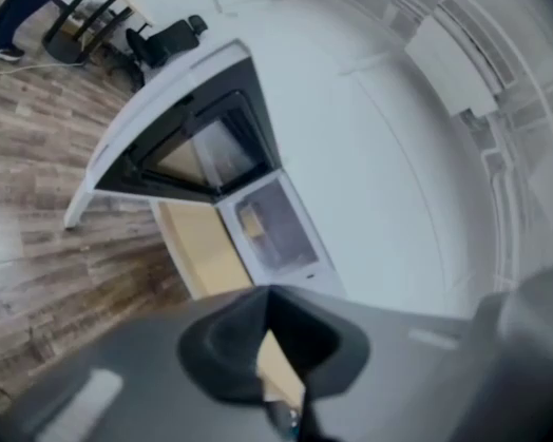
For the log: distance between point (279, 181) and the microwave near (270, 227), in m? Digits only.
0.139
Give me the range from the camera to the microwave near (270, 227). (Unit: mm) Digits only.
484
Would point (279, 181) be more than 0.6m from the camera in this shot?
no
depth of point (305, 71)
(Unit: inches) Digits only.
44.8
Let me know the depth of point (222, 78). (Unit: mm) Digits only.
101
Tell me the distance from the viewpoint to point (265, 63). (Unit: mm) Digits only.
1147
